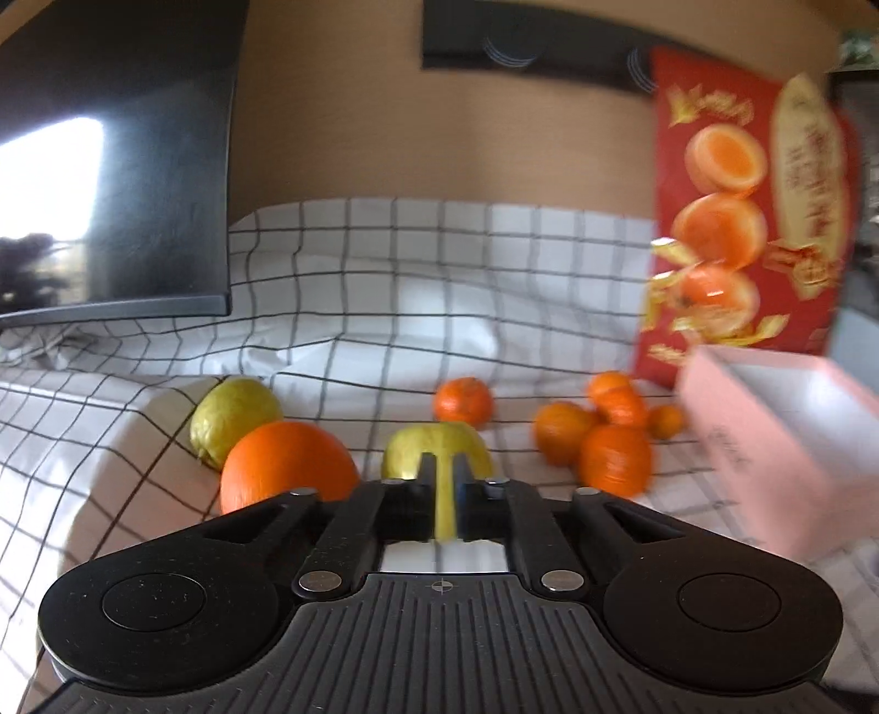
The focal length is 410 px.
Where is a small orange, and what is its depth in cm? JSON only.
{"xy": [560, 427], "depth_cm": 26.0}
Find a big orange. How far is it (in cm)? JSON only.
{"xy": [279, 457], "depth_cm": 17.6}
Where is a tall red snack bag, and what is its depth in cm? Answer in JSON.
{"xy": [755, 177], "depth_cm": 26.5}
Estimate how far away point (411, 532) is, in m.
0.100
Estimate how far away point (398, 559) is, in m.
0.199
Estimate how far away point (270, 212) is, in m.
0.364
